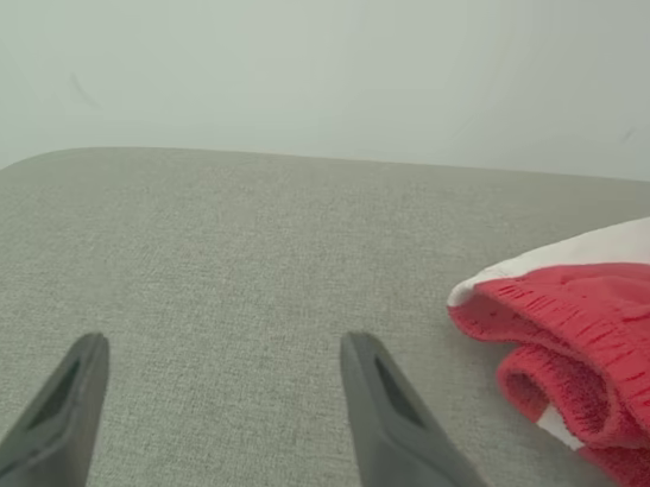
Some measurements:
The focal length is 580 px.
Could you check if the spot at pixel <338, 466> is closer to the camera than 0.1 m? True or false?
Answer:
False.
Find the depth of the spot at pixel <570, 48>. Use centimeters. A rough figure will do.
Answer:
63 cm.
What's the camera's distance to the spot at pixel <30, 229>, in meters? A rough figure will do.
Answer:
0.37 m.
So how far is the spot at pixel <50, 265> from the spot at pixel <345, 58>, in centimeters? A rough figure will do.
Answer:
41 cm.
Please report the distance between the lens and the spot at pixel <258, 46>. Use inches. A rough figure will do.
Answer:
25 in.
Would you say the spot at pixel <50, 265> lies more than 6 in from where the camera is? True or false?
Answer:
True.
